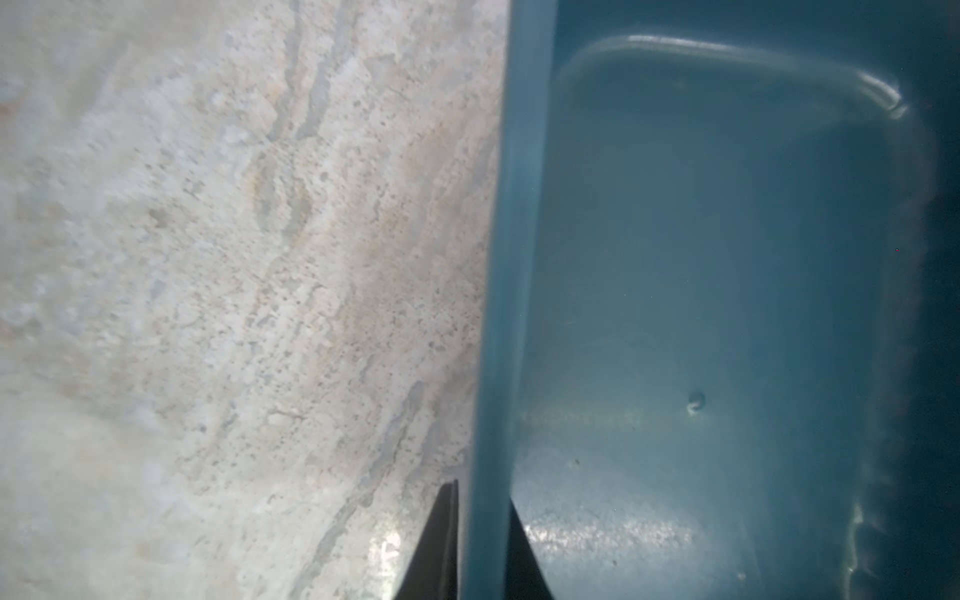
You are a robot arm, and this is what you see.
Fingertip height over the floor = 2.1cm.
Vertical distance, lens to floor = 11.1cm.
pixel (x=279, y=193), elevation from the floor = 0.0cm.
